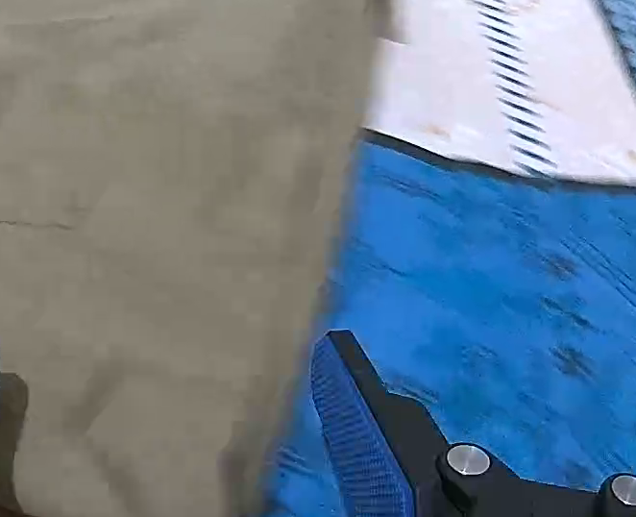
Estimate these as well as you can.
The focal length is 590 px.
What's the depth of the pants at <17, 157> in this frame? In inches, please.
About 6.5in from the camera.
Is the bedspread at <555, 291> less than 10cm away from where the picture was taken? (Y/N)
N
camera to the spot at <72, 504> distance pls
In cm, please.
Looks like 10.5cm.
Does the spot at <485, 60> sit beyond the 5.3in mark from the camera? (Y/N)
Y
